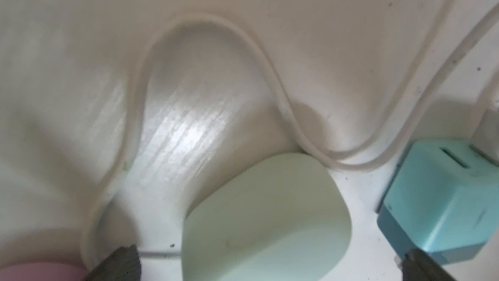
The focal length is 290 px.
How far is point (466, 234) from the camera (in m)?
0.111
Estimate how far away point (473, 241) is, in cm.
11.5
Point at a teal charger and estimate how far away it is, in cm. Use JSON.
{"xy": [451, 193], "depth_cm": 10.0}
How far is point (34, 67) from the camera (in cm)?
6.5
